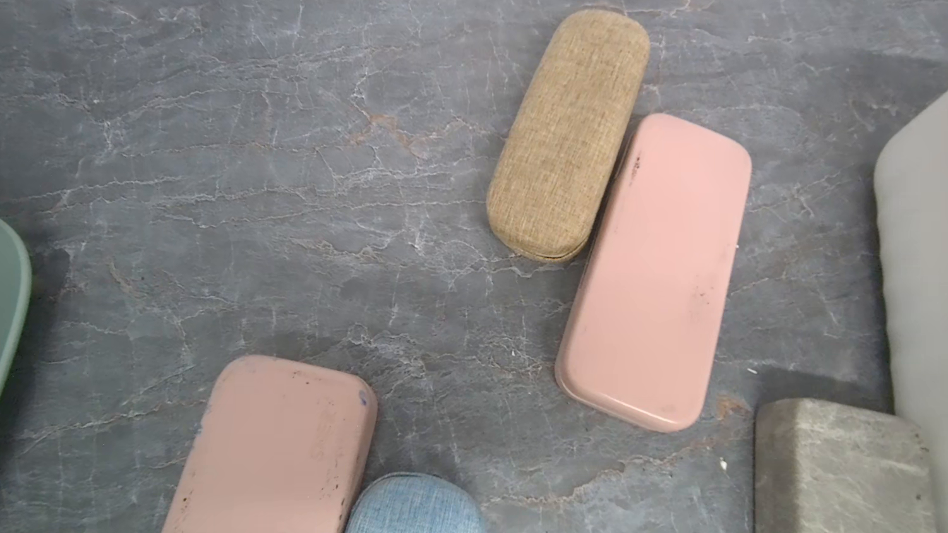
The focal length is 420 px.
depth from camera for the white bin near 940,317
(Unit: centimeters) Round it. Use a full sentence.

The white bin near 940,317 appears at a camera distance of 21 cm.

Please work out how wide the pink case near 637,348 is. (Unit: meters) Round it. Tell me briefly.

Edge to edge, the pink case near 637,348 spans 0.07 m.

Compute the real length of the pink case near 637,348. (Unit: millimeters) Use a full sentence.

End to end, the pink case near 637,348 spans about 163 mm.

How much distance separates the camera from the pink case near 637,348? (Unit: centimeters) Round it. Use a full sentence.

Looking through the camera, the pink case near 637,348 is about 21 cm away.

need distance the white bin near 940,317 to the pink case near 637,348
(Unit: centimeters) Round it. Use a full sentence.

In the real scene, the white bin near 940,317 and the pink case near 637,348 are separated by 15 cm, point to point.

